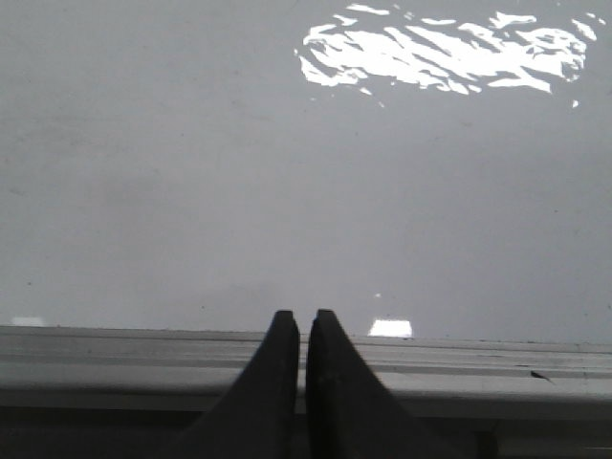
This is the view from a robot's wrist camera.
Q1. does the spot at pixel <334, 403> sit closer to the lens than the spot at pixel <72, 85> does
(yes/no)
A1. Yes.

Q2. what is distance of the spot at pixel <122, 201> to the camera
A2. 173 millimeters.

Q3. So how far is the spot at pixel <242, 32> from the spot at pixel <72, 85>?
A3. 68 millimeters.

